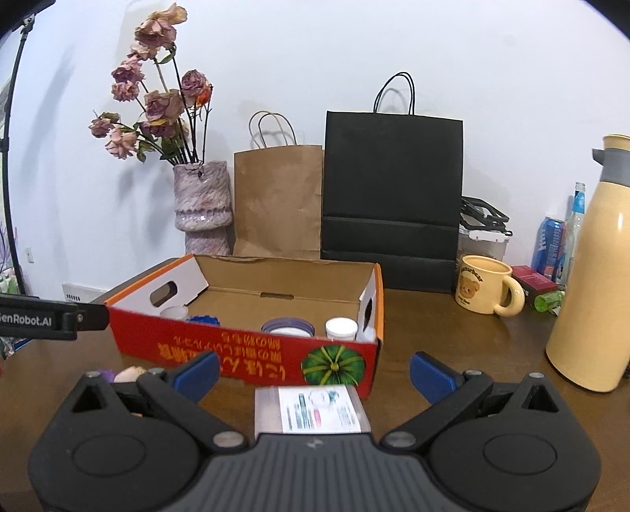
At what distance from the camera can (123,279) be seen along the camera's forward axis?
2.782 ft

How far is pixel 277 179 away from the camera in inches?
22.53

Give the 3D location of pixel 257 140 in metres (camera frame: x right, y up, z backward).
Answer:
(-0.135, 0.329, -0.607)

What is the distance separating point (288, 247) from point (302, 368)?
369mm

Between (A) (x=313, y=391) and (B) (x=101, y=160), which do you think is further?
(B) (x=101, y=160)

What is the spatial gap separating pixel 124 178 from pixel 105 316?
0.775 meters

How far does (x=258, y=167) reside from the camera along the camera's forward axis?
58.2 cm

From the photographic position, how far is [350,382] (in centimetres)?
26.2

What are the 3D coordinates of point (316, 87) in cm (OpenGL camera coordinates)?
(0.1, 43.0, -53.7)

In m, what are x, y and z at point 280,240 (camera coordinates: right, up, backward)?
(-0.073, 0.090, -0.598)

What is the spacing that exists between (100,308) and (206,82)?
1.523ft

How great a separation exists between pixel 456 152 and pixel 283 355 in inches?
17.36

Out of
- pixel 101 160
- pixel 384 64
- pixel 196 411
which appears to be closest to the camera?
pixel 196 411

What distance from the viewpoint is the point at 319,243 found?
0.583 m

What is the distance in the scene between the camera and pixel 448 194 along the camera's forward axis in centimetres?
46.3

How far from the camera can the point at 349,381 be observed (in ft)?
0.859

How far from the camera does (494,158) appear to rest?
51.3cm

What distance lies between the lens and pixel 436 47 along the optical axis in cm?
44.2

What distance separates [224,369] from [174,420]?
23.9 cm

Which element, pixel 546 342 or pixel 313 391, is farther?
pixel 546 342

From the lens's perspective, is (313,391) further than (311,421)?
Yes

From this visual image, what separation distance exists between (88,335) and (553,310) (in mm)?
818

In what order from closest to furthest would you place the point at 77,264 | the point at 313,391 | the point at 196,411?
the point at 196,411
the point at 313,391
the point at 77,264
